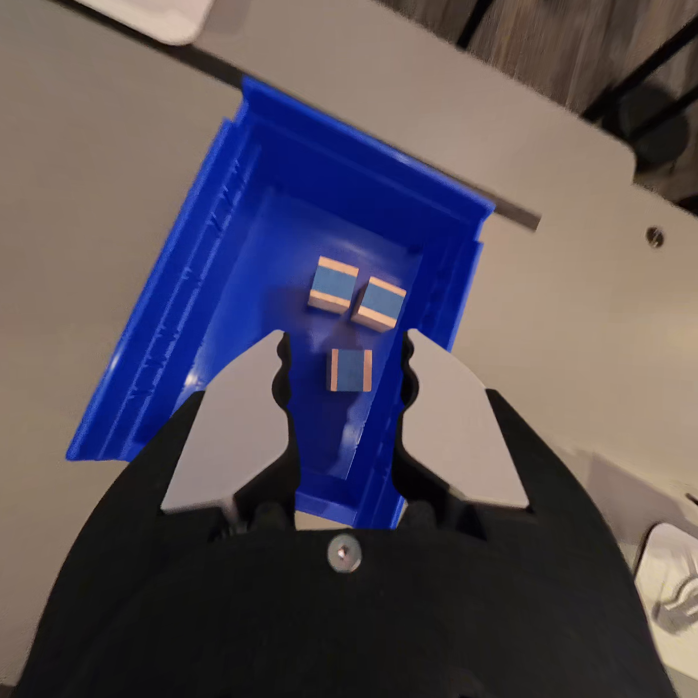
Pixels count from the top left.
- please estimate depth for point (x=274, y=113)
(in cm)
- Approximately 22.4 centimeters.
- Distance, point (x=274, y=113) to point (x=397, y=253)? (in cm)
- Roughly 16.9 centimeters.
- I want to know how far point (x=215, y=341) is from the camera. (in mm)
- 287 millimeters, roughly.
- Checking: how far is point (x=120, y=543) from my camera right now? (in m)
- About 0.055 meters.
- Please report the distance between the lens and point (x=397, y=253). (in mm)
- The depth is 329 millimeters.
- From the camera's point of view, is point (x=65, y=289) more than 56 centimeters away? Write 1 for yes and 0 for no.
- 0
